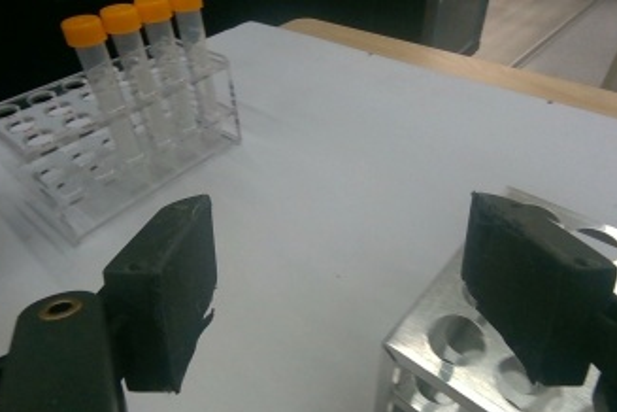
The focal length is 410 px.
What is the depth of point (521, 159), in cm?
31.9
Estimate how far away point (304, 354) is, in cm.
21.1
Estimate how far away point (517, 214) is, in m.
0.090
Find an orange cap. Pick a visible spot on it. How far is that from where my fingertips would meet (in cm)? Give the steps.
Where the fingertips would meet: pixel (343, 250), depth ≈ 11.2 cm
Orange cap: pixel (82, 27), depth ≈ 22.5 cm
Forward = object depth - fingertip depth = 22.5 - 11.2 = 11.3 cm
Right of the fingertips ≈ -13.5 cm
Down from the fingertips ≈ -11.6 cm
Distance = √(forward² + right² + down²) = √(11.3² + (-13.5)² + (-11.6)²) = 21.1 cm
